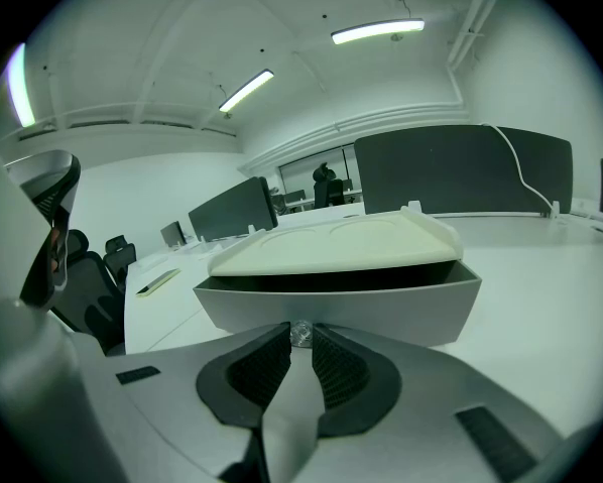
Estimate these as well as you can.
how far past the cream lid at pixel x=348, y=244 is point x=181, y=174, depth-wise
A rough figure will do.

2.4 m

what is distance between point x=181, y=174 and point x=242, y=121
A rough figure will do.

2.2 m

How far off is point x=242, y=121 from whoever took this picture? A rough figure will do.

3.4 m

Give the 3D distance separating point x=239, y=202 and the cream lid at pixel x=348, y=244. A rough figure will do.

0.7 m

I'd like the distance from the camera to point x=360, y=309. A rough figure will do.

0.1 m

